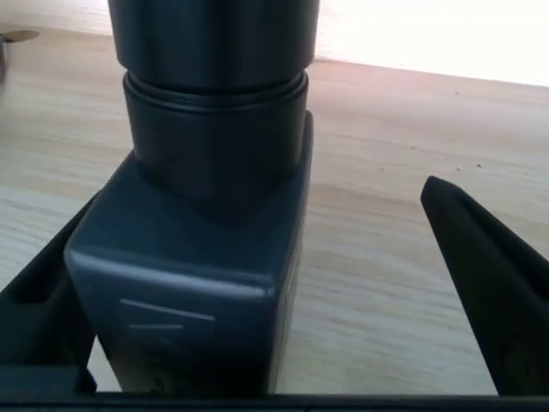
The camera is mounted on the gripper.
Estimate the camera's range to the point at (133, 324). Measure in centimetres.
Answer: The point at (133, 324) sits about 6.2 centimetres away.
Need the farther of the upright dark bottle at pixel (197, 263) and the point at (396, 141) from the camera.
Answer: The point at (396, 141), I'd say.
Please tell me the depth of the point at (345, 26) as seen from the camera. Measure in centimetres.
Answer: About 38.5 centimetres.
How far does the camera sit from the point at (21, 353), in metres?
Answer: 0.062 metres or so.
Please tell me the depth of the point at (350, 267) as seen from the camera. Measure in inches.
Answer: Estimated at 7.7 inches.
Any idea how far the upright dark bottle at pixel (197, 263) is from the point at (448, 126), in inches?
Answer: About 12.0 inches.
